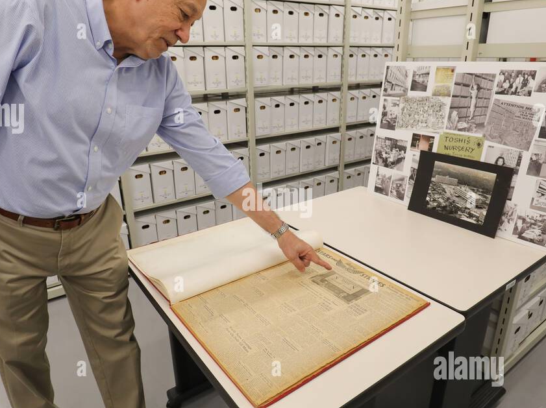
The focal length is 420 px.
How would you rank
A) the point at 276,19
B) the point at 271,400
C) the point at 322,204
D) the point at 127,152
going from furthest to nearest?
1. the point at 276,19
2. the point at 322,204
3. the point at 127,152
4. the point at 271,400

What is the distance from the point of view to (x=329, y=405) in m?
0.70

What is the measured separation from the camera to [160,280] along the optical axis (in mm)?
1039

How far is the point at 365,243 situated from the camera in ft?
4.34

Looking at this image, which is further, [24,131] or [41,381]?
[41,381]

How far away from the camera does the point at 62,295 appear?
249 cm

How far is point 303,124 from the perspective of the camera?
129 inches

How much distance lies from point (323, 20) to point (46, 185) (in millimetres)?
2672

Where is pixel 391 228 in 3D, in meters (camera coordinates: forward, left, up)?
(1.43, -0.41, -0.09)

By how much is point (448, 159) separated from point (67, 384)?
1.84 meters

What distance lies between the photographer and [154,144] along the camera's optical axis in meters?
2.62

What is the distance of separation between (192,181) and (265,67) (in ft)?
3.11

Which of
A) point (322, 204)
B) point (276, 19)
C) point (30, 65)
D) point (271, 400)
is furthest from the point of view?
point (276, 19)

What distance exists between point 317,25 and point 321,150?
92 cm

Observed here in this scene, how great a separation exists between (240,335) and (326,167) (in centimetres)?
279

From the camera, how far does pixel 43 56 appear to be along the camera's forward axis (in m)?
0.92

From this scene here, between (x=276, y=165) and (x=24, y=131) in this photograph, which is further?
(x=276, y=165)

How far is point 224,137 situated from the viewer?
2.88 metres

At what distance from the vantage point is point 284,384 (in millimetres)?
722

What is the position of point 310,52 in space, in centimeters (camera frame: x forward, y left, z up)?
(315, -28, 112)

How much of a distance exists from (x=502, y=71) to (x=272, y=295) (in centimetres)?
102

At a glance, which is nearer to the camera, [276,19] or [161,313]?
[161,313]

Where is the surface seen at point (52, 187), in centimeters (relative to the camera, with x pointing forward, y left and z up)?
(100, 52, 4)
